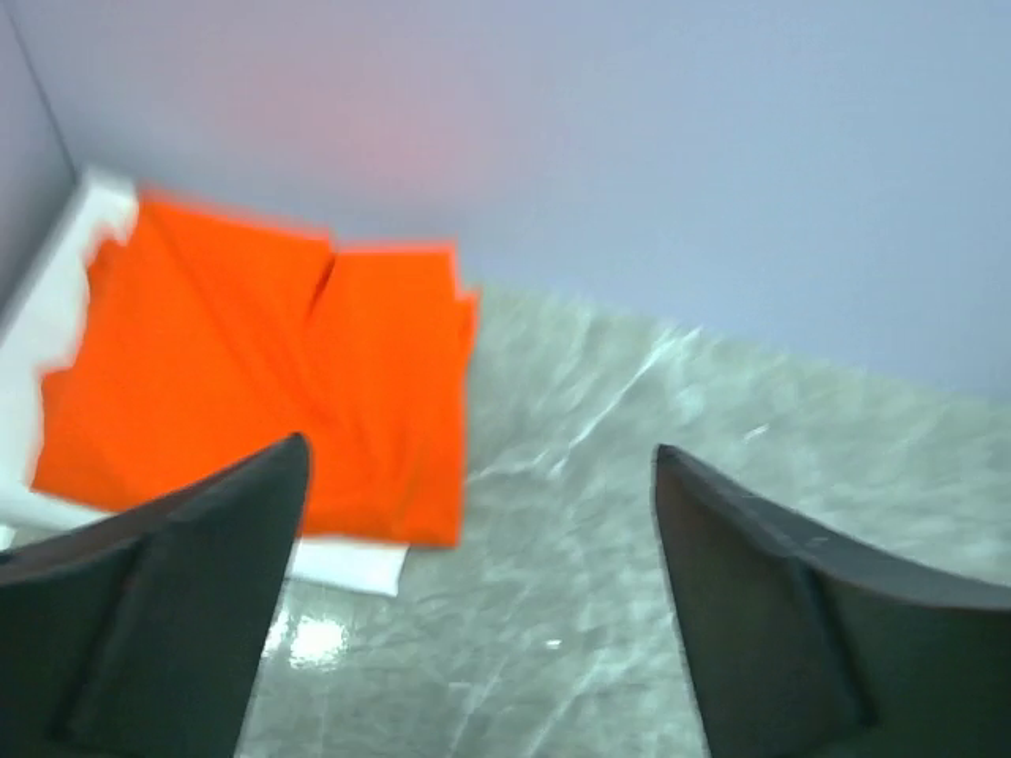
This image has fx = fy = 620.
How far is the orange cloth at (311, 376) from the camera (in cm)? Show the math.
True size ≈ 22.1 cm
Endpoints: (81, 347), (463, 395)
Apparent size = √((463 − 81)² + (395 − 347)²) = 385 px
Depth = focal length × true size ÷ apparent size = 620 × 22.1 ÷ 385 = 35.6 cm
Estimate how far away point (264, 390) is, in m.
0.37
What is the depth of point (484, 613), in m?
0.40
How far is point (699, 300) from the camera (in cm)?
52.7
